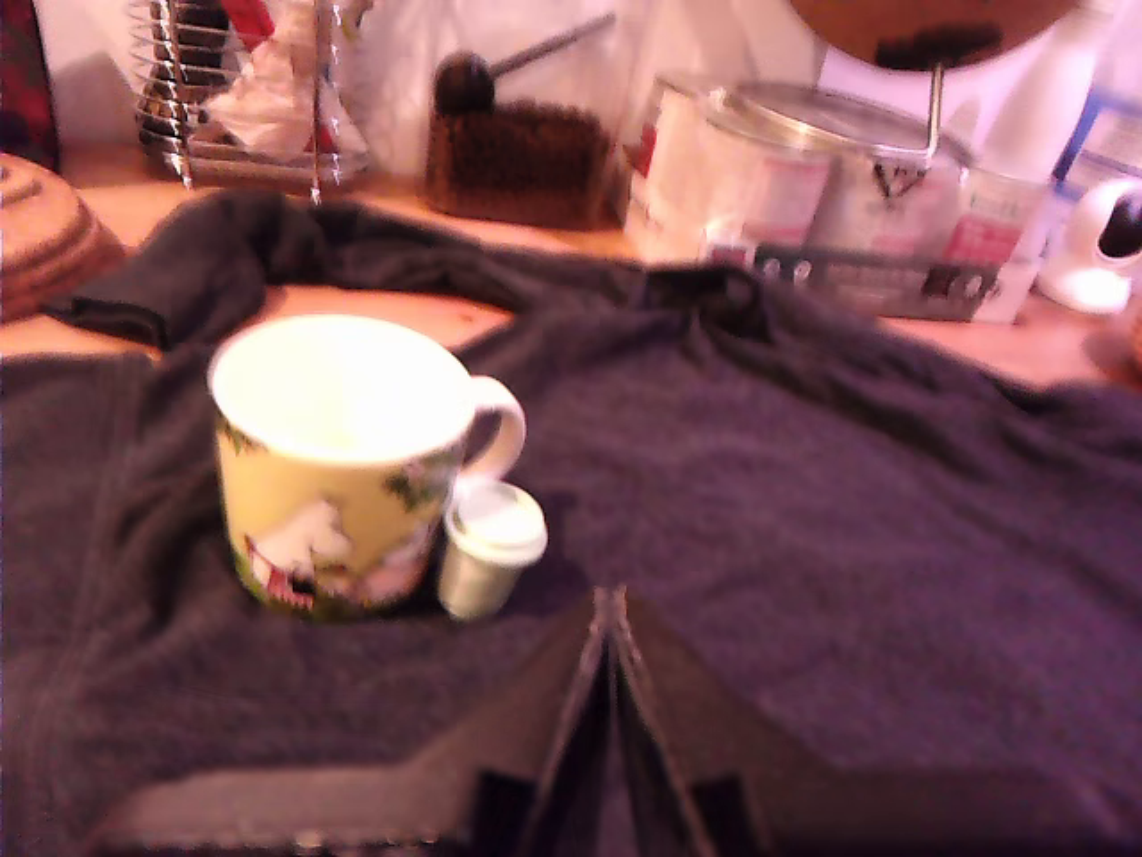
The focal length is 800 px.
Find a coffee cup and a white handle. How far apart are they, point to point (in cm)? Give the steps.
Coffee cup: at (347, 415), depth ≈ 30.4 cm
White handle: at (496, 456), depth ≈ 32.5 cm
Offset in the image plane ≈ 5.7 cm
Depth offset = 32.5 - 30.4 = 2.1 cm
Total distance = √(offset in the image plane² + depth offset²) = √(5.7² + 2.1²) = 6.1 cm
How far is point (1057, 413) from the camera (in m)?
0.488
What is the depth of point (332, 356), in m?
0.299
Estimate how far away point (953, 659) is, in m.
0.328
